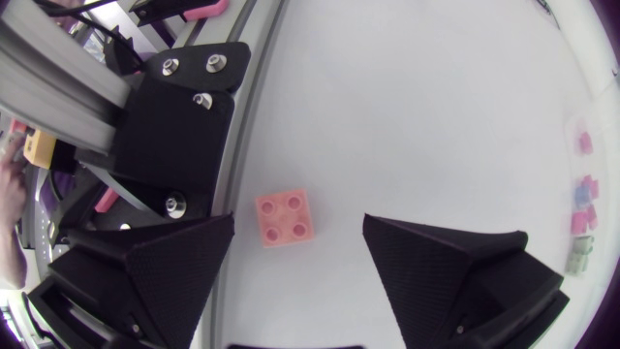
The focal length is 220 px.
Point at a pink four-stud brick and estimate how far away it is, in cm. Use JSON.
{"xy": [283, 208], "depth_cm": 13.0}
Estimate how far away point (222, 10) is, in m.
0.14
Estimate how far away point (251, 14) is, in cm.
14.4
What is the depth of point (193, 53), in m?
0.13
